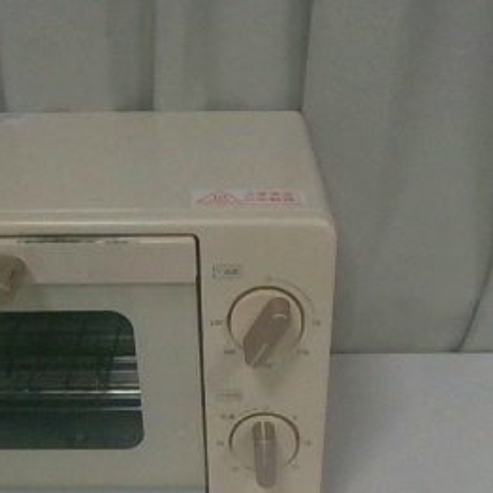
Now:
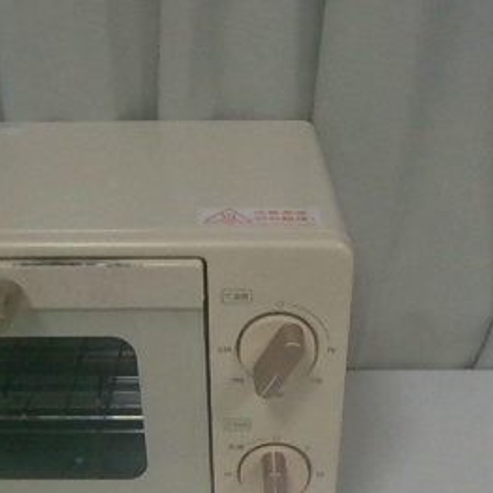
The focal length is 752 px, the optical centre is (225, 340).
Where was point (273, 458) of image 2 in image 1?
[263, 427]
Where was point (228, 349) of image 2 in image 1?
[220, 322]
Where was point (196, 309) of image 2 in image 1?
[190, 284]
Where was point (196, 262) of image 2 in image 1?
[189, 239]
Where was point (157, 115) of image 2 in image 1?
[153, 106]
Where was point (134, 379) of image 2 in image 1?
[131, 357]
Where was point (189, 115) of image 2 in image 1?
[183, 106]
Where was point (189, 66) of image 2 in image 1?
[183, 59]
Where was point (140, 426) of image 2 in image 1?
[137, 401]
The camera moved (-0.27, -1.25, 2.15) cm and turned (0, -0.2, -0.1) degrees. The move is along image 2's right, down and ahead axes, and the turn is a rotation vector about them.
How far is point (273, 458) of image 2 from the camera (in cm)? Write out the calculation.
In image 1: (263, 427)
Lens distortion: small
With the camera's turn undone = (263, 427) rotated by (0, 0.2, 0.1) degrees = (265, 427)
Parallax in y = 427 - 458 = -31 px
Pixels from centre = 427 - 340 = 87 px
Depth = (focal length × move down - pixels from centre × move ahead) / parallax = (752 × (-1.25) - 87 × 2.15) / (-31) = (-940 - 187.05) / (-31) = -1127.05 / (-31) = 36.4 cm
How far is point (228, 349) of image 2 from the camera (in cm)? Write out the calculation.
In image 1: (220, 322)
Lens distortion: small
With the camera's turn undone = (220, 322) rotated by (0, 0.2, 0.1) degrees = (223, 322)
Parallax in y = 322 - 349 = -27 px
Pixels from centre = 322 - 340 = -18 px
Depth = (focal length × move down - pixels from centre × move ahead) / parallax = (752 × (-1.25) - (-18) × 2.15) / (-27) = (-940 - (-38.7)) / (-27) = -901.3 / (-27) = 33.4 cm
